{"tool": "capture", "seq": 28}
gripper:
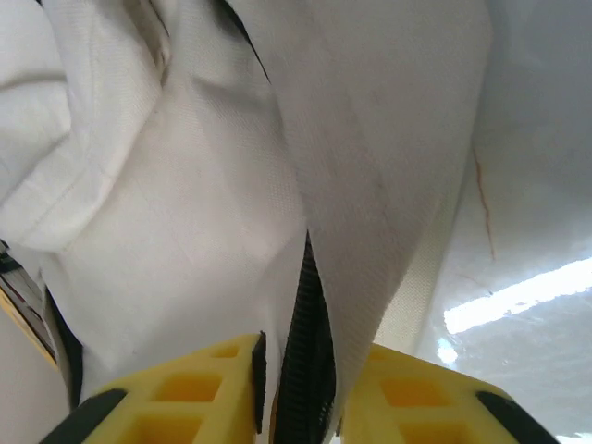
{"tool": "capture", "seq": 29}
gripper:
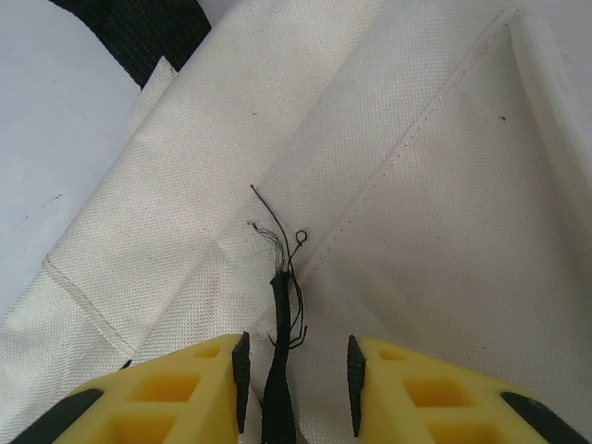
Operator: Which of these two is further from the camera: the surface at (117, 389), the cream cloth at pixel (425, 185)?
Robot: The cream cloth at pixel (425, 185).
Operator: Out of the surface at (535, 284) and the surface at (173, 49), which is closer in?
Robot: The surface at (535, 284).
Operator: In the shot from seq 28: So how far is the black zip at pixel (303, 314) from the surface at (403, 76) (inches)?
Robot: Roughly 2.5 inches.
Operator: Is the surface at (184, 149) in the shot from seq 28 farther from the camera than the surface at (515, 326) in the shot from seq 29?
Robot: Yes.
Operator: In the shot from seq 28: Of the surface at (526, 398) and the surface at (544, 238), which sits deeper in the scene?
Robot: The surface at (526, 398).
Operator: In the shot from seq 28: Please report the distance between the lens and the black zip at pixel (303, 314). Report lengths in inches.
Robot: Roughly 3.1 inches.
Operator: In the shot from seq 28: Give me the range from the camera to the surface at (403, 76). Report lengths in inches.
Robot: Roughly 3.6 inches.
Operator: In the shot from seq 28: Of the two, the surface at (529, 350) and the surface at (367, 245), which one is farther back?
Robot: The surface at (529, 350).
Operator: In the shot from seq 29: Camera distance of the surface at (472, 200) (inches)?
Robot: Roughly 4.5 inches.
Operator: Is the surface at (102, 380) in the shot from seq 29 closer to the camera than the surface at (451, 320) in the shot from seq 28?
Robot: Yes.
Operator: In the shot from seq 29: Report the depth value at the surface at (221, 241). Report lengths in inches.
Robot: Roughly 5.1 inches.
